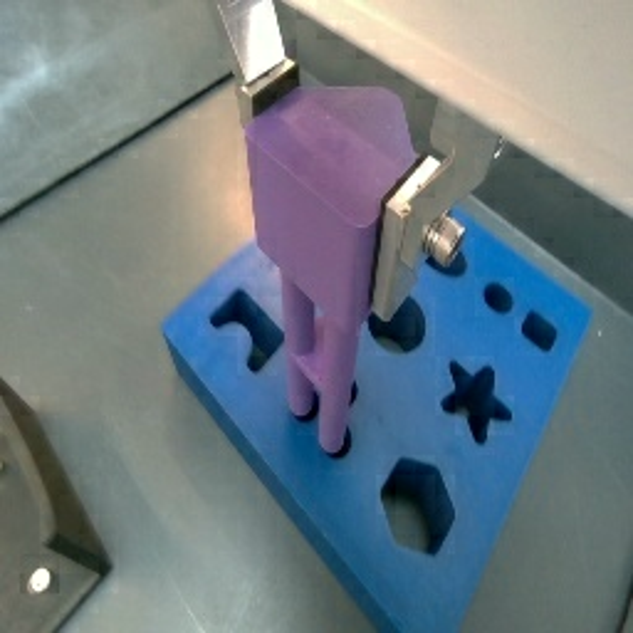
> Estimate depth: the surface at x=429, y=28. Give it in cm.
Roughly 7.6cm.
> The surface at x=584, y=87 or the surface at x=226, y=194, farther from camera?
The surface at x=226, y=194.
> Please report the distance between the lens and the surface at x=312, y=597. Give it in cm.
Roughly 24.7cm.
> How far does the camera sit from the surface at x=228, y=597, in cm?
Roughly 24.6cm.
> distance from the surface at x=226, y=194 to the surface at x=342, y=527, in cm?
Roughly 28.5cm.
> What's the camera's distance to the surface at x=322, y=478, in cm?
Roughly 23.2cm.
